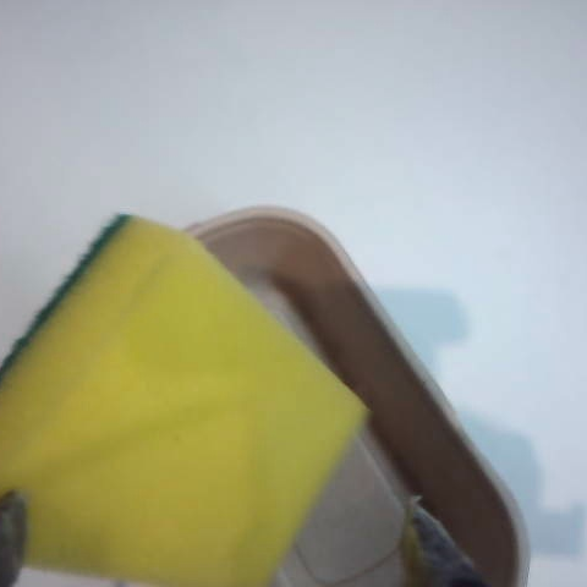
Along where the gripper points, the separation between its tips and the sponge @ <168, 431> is 3.0 centimetres.
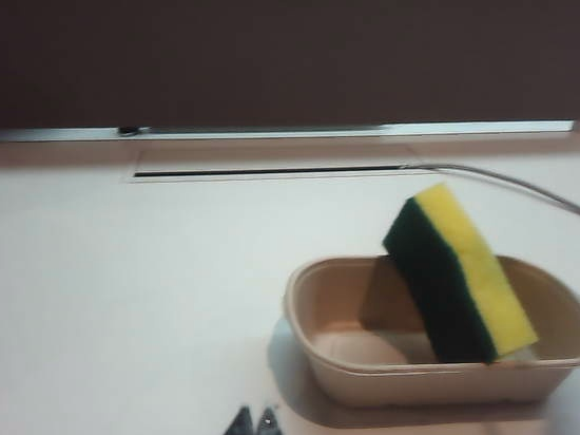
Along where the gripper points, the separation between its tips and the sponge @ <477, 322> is 14.0 centimetres.
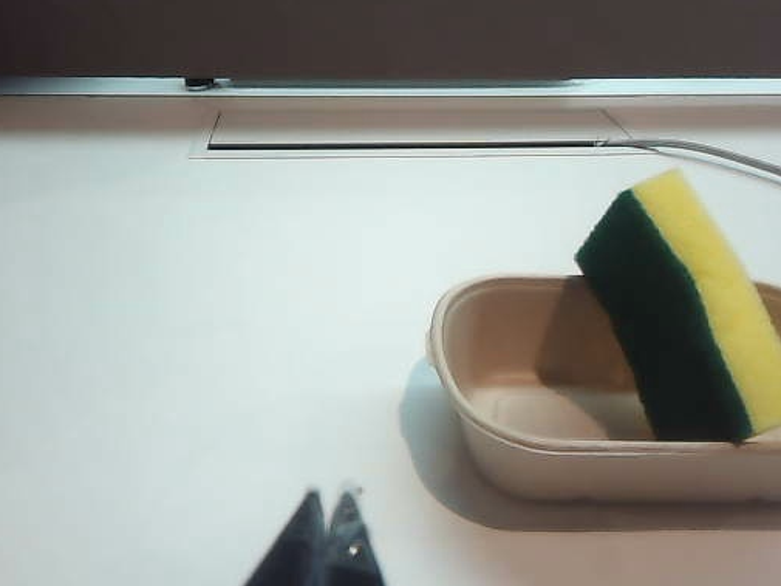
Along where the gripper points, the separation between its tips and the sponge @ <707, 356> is 14.2 centimetres.
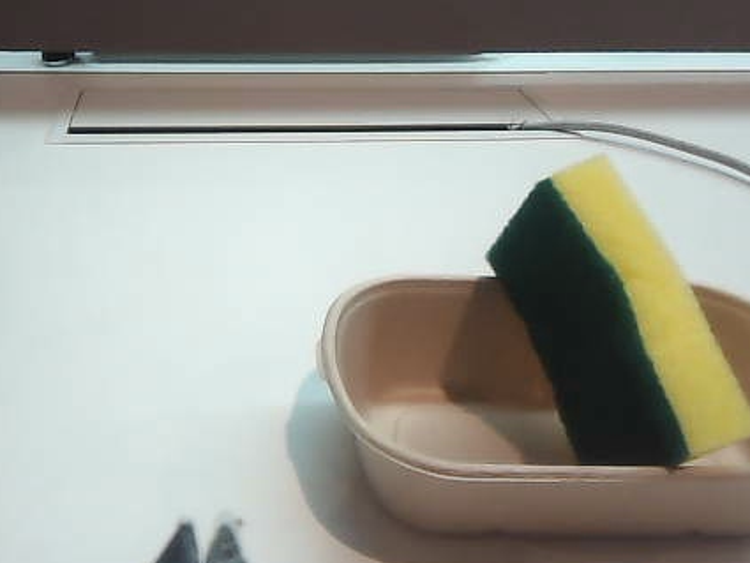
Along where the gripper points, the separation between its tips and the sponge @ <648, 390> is 13.5 centimetres.
